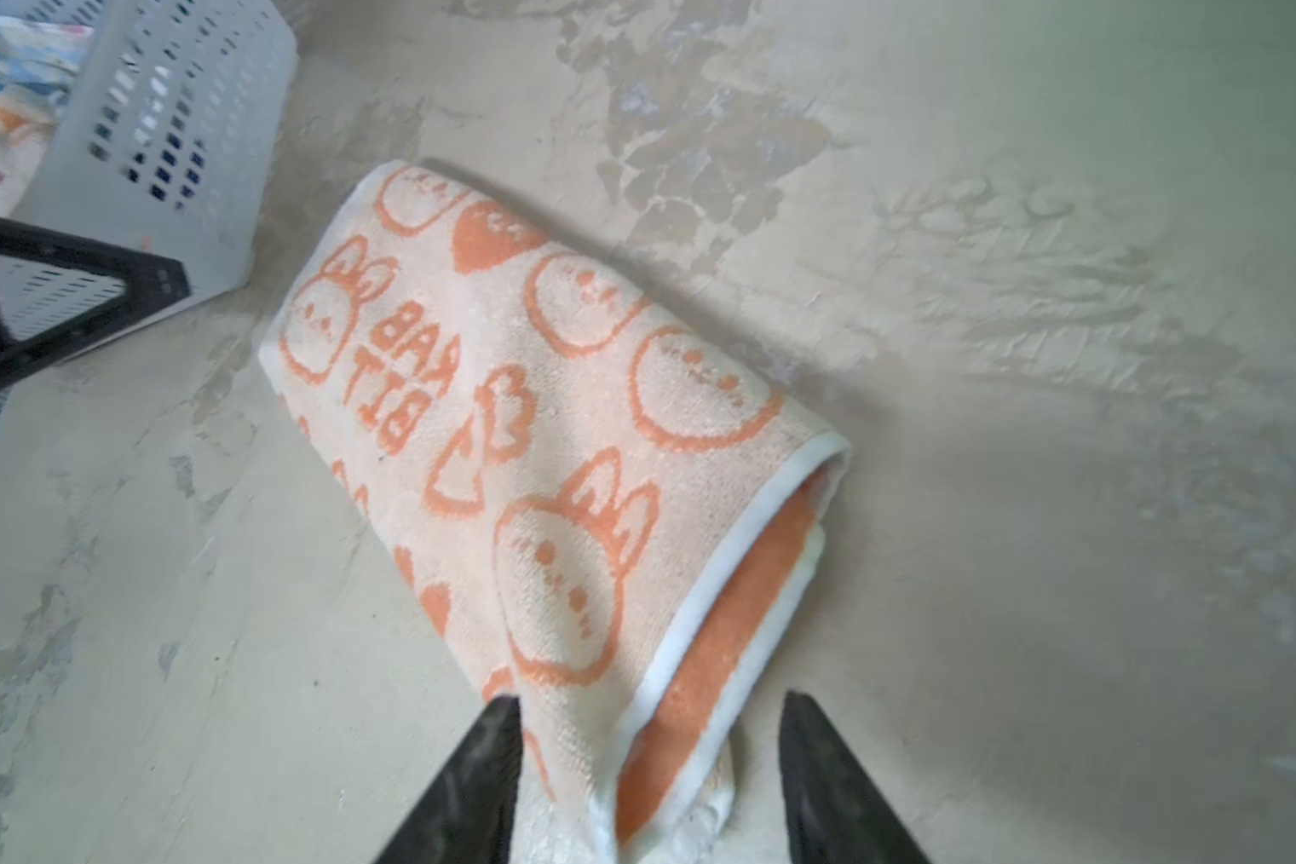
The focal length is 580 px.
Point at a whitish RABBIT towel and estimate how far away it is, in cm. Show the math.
Position in the image: (583, 475)
Edge pixels: (432, 624), (659, 306)
Apparent size = √((659 − 432)² + (624 − 306)²) = 391 px
Real size ≈ 12.1 cm
Depth = focal length × real size / apparent size = 580 × 12.1 / 391 = 17.9 cm
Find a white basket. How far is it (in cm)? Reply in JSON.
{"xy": [151, 176], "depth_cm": 29.4}
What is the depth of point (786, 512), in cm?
15.0
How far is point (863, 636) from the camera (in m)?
0.157
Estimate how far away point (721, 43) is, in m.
0.238
